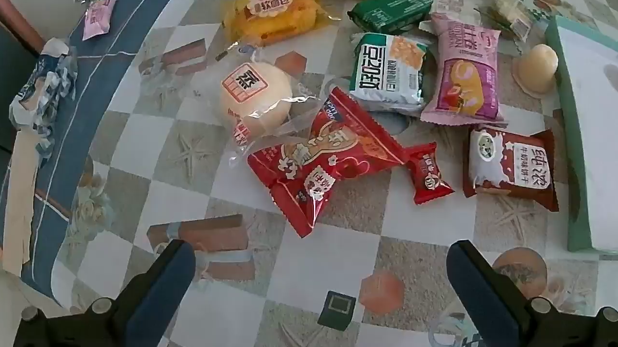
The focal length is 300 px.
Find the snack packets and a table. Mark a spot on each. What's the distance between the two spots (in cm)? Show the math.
Snack packets: at (368, 96), depth: about 21.5 cm
Table: at (272, 308), depth: about 19.0 cm
Offset in the image plane: about 16.7 cm
Depth offset = 21.5 - 19.0 = 2.5 cm
Total distance = sqrt(offset in the image plane^2 + depth offset^2) = sqrt(16.7^2 + 2.5^2) = 16.9 cm
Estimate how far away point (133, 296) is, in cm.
6.6
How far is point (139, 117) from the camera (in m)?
0.274
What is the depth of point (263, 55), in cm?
27.5
